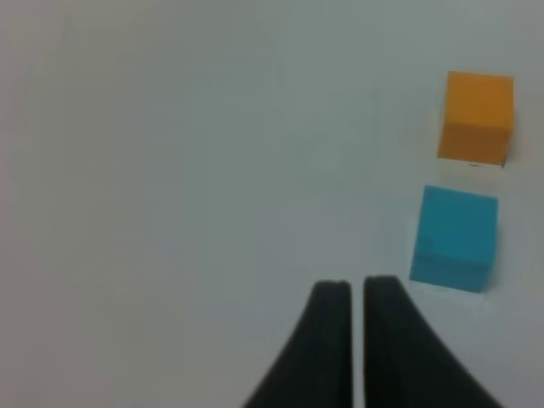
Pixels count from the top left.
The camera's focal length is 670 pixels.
The answer for where the cyan-blue block at (455, 242) is vertically in the image relative to the orange cube at (478, 125) is down.
The gripper backs away from the orange cube at (478, 125) by moving to the left.
to get centred horizontally in the frame, the cyan-blue block at (455, 242) needs to go left.
